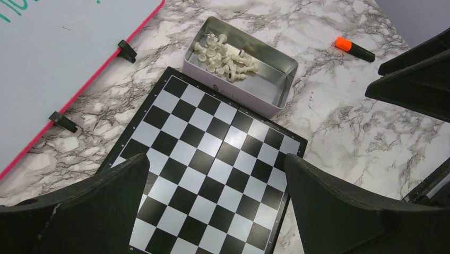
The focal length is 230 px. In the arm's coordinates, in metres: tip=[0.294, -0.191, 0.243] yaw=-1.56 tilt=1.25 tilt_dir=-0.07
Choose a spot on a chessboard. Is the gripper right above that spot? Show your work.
Chessboard: at (213, 206)
Going straight down, the gripper lands at: (186, 192)
Offset right in the image ≈ 0.040 m
Offset up in the image ≈ -0.019 m
Image right, in the arm's axes = (cos(yaw), sin(yaw)) = (cos(-1.56), sin(-1.56)) = (0.011, -1.000)
Image up, in the arm's axes = (-sin(yaw), cos(yaw)) = (1.000, 0.011)
Move = offset right × image right + offset up × image up = 0.040 × (0.011, -1.000) + (-0.019) × (1.000, 0.011) = (-0.019, -0.040) m
Goal = tip + move = (0.294, -0.191) + (-0.019, -0.040) = (0.275, -0.231) m
Distance to move = √((-0.019)² + (-0.040)²) = 0.044 m
Lined up (within 0.02 m)? 0.044 ≥ 0.02, so no
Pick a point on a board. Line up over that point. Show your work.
Board: at (61, 35)
Going straight down, the gripper lands at: (186, 192)
Offset right in the image ≈ -0.183 m
Offset up in the image ≈ 0.192 m
Image right, in the arm's axes = (cos(yaw), sin(yaw)) = (cos(-1.56), sin(-1.56)) = (0.011, -1.000)
Image up, in the arm's axes = (-sin(yaw), cos(yaw)) = (1.000, 0.011)
Move = offset right × image right + offset up × image up = -0.183 × (0.011, -1.000) + 0.192 × (1.000, 0.011) = (0.190, 0.185) m
Goal = tip + move = (0.294, -0.191) + (0.190, 0.185) = (0.484, -0.006) m
Distance to move = √(0.190² + 0.185²) = 0.265 m
Lined up already (within 0.02 m)? 0.265 ≥ 0.02, so no
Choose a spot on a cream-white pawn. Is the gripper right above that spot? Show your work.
Cream-white pawn: at (233, 76)
Going straight down, the gripper lands at: (186, 192)
Offset right in the image ≈ 0.072 m
Offset up in the image ≈ 0.207 m
Image right, in the arm's axes = (cos(yaw), sin(yaw)) = (cos(-1.56), sin(-1.56)) = (0.011, -1.000)
Image up, in the arm's axes = (-sin(yaw), cos(yaw)) = (1.000, 0.011)
Move = offset right × image right + offset up × image up = 0.072 × (0.011, -1.000) + 0.207 × (1.000, 0.011) = (0.208, -0.070) m
Goal = tip + move = (0.294, -0.191) + (0.208, -0.070) = (0.502, -0.261) m
Distance to move = √(0.208² + (-0.070)²) = 0.219 m
Lined up (within 0.02 m)? 0.219 ≥ 0.02, so no
